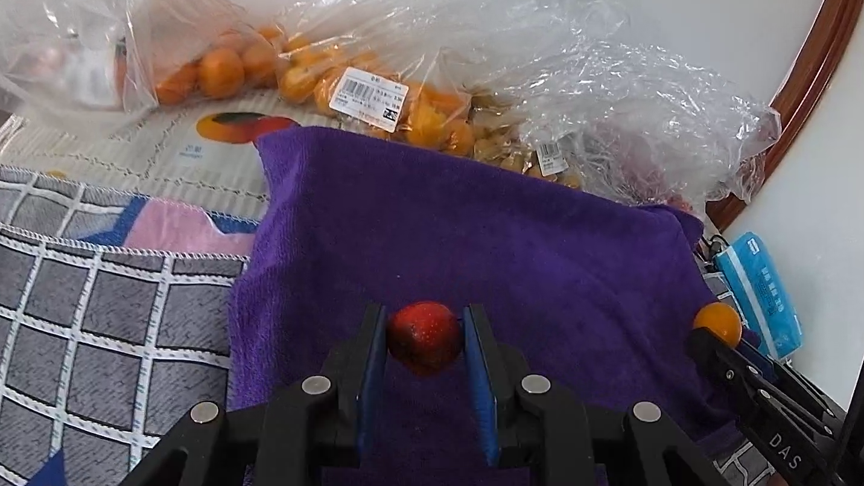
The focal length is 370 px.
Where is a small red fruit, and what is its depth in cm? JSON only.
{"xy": [423, 337], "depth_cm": 11.0}
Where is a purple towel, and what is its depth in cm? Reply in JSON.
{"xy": [478, 236], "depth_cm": 23.6}
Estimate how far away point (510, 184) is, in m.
0.244
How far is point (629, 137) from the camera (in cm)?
28.2
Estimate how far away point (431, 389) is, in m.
0.154
